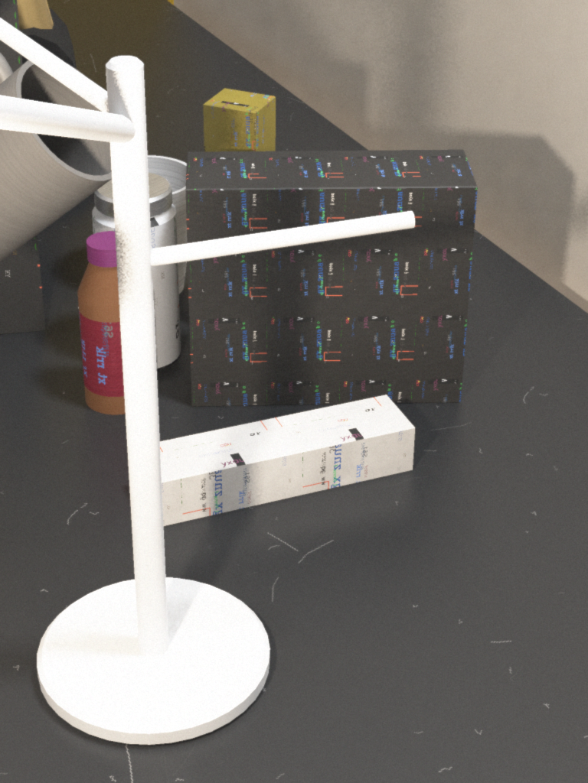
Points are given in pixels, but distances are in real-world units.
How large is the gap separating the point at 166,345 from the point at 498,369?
25.0 centimetres

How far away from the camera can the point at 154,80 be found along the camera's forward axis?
1673 millimetres

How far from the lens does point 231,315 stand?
1060 mm

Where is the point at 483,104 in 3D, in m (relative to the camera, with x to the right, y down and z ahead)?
(0.172, -0.261, 1.377)

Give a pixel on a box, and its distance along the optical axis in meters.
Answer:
[330, 290], 1.053 meters

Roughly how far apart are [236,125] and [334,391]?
8.03 inches

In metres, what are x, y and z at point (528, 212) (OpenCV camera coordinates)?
(0.208, -0.159, 1.349)

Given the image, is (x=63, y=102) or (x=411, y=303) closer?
(x=63, y=102)

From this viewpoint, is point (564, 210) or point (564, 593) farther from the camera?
point (564, 210)

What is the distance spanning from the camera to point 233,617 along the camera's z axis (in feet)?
2.88

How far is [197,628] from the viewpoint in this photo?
0.87 meters

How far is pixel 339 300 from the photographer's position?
1.06 metres

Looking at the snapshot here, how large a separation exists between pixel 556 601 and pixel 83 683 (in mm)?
288

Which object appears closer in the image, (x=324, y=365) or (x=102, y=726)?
(x=102, y=726)

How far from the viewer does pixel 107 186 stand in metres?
1.08

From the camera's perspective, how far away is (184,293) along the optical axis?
4.093 ft

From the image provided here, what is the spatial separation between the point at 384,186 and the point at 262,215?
0.275 feet

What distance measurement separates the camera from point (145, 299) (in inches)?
28.81
